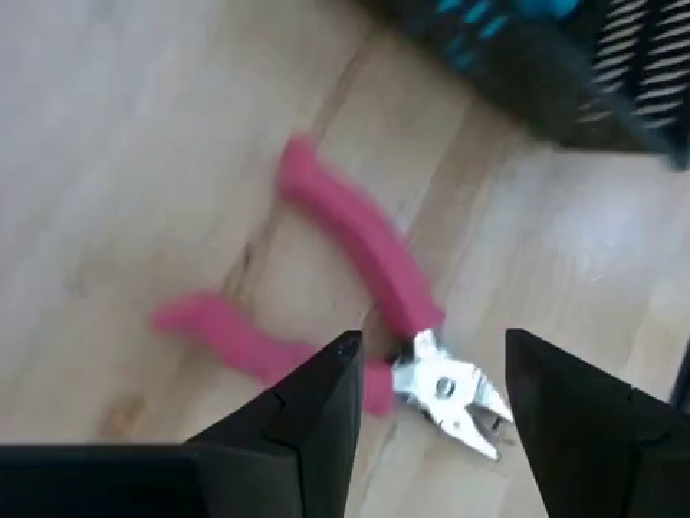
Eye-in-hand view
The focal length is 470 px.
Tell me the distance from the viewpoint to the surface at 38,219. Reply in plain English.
Estimated at 0.137 meters.
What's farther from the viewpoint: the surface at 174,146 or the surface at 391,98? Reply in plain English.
The surface at 391,98, I'd say.
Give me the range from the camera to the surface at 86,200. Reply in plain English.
About 0.142 meters.
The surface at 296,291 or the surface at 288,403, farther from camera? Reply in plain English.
The surface at 296,291 is the farther one.
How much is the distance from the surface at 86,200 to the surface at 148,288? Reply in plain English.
Around 0.031 meters, point to point.
